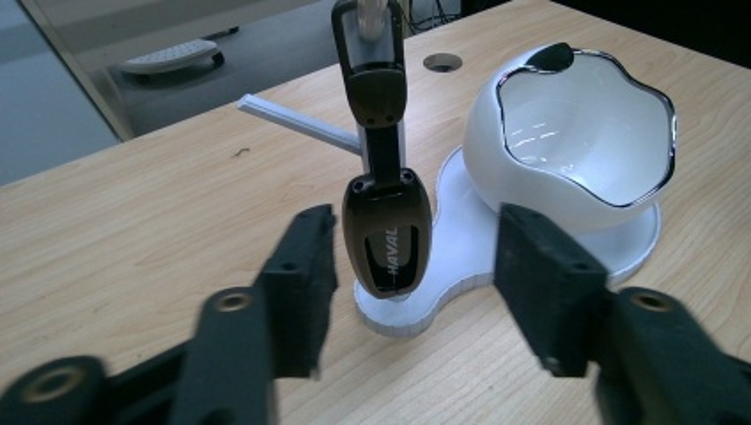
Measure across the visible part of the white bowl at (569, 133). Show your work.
True size ≈ 12.8 cm
Edge pixels: (473, 108), (673, 168)
Size in pixels = √((673 − 473)² + (168 − 108)²) = 209 px
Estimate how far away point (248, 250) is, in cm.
30.6
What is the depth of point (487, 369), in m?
0.233
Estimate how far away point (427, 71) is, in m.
0.472
